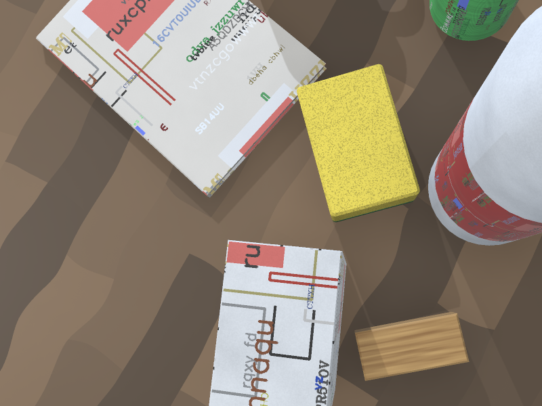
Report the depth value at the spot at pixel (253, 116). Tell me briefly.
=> 485 millimetres or so.
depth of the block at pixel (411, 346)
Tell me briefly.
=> Depth: 426 millimetres.
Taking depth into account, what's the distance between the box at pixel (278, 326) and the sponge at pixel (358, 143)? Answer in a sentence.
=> My estimate is 178 millimetres.
